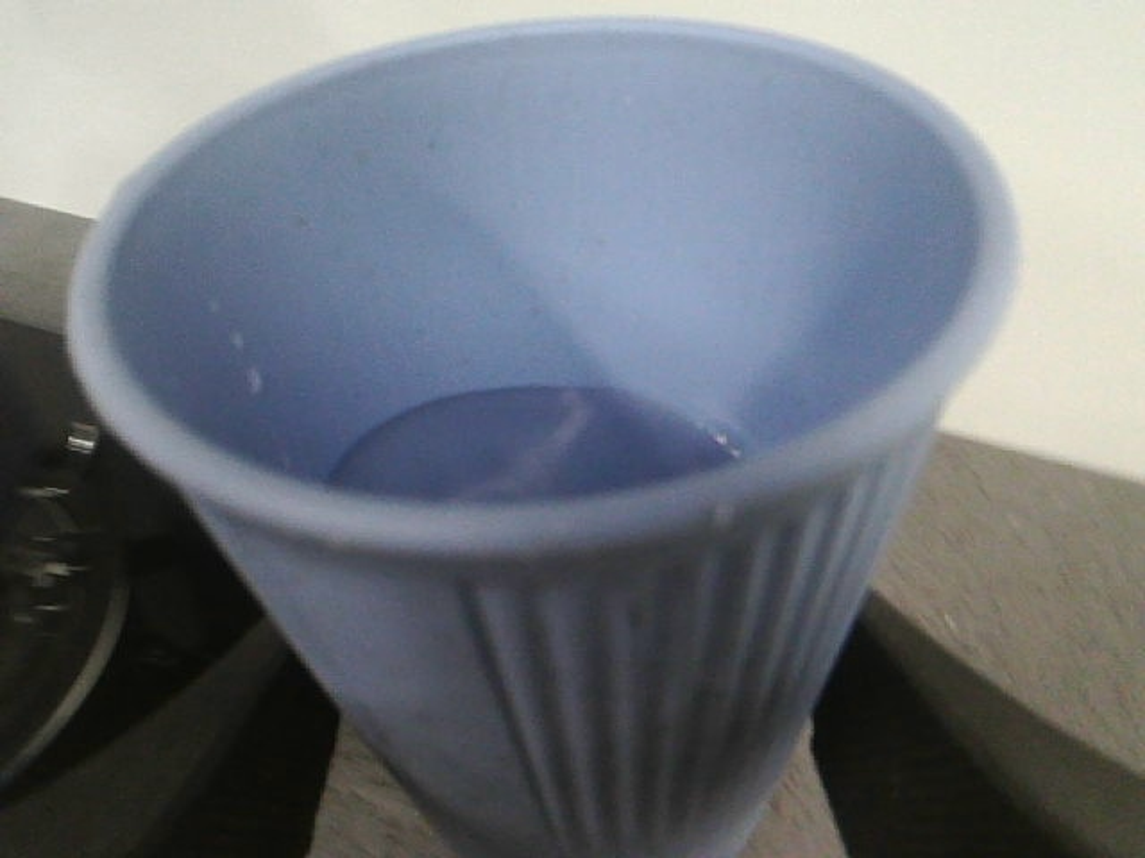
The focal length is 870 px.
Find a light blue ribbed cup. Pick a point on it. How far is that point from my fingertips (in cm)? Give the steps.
Where the fingertips would meet: at (584, 648), depth ≈ 11.7 cm
Light blue ribbed cup: at (539, 235), depth ≈ 12.2 cm
Ahead = object depth - fingertip depth = 12.2 - 11.7 = 0.5 cm
Right of the fingertips ≈ -0.6 cm
Down from the fingertips ≈ -5.6 cm
Total distance = √(ahead² + right² + down²) = √(0.5² + (-0.6)² + (-5.6)²) = 5.7 cm
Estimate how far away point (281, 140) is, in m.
0.103
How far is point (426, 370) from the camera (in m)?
0.128
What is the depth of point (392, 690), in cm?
7.4
